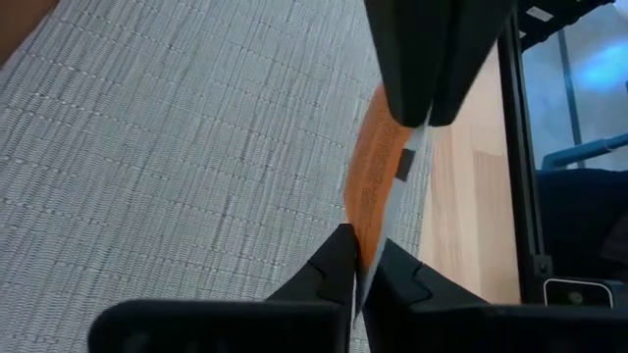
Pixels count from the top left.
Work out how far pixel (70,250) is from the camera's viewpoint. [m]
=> 0.149 m
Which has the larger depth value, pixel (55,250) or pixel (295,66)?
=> Pixel (295,66)
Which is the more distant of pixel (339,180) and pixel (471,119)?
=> Pixel (471,119)
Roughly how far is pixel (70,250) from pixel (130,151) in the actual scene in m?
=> 0.055 m
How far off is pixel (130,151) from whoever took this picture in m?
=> 0.167 m
